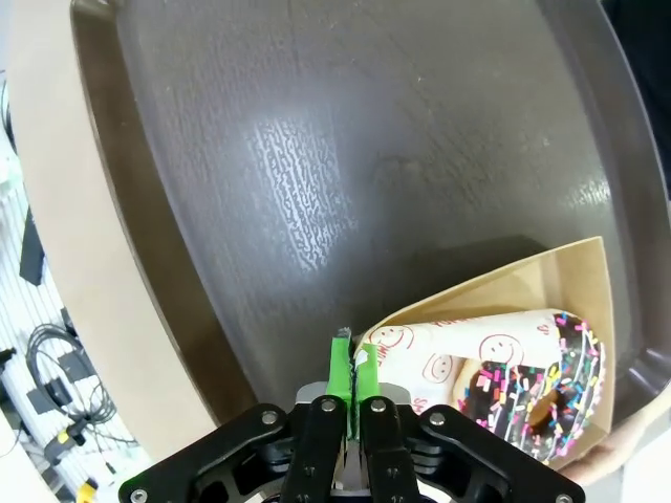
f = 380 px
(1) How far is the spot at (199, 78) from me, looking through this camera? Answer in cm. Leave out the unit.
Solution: 36.9
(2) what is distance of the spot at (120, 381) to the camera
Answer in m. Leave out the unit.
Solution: 0.458
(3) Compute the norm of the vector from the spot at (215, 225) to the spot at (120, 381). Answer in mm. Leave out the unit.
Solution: 279
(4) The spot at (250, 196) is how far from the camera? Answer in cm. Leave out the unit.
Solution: 39.0
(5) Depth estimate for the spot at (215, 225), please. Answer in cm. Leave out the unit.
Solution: 39.7
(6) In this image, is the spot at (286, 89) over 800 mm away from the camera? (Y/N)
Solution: N
